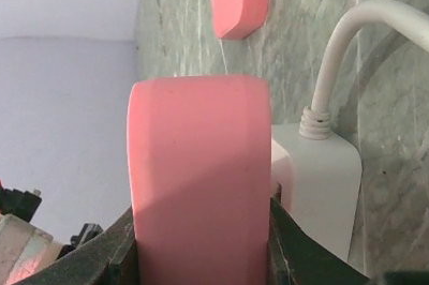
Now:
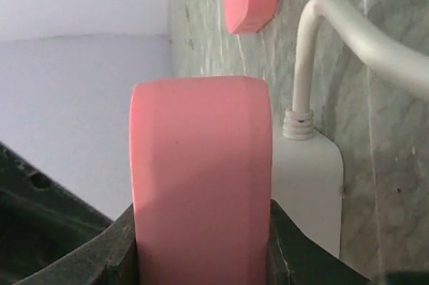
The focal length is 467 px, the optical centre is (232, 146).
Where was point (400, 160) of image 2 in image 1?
[386, 146]
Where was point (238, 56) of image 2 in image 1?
[220, 60]
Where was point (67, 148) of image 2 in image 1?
[27, 149]
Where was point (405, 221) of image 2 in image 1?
[390, 198]
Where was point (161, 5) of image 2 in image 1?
[129, 12]
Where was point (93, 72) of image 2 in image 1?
[57, 74]
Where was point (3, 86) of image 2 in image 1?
out of view
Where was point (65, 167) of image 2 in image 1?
[26, 169]
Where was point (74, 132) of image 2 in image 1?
[36, 133]
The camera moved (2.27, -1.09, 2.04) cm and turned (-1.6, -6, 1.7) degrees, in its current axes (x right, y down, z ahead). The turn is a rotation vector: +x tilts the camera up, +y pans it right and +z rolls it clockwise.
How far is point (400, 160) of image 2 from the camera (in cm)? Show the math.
In image 1: (386, 146)
Lens distortion: small
Corrected for the turn = (386, 146) rotated by (1.6, 6, -1.7) degrees = (442, 127)
Shift in x = 442 - 400 = 42 px
Pixels from centre = 442 - 232 = 210 px
Depth = (focal length × move right - pixels from centre × move ahead) / shift = (467 × 2.27 - 210 × 2.04) / 42 = (1060.09 - 428.4) / 42 = 631.69 / 42 = 15.0 cm
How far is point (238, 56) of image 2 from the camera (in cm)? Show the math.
In image 1: (220, 60)
Lens distortion: small
Corrected for the turn = (220, 60) rotated by (1.6, 6, -1.7) degrees = (266, 46)
Shift in x = 266 - 238 = 28 px
Pixels from centre = 266 - 232 = 34 px
Depth = (focal length × move right - pixels from centre × move ahead) / shift = (467 × 2.27 - 34 × 2.04) / 28 = (1060.09 - 69.36) / 28 = 990.73 / 28 = 35.4 cm
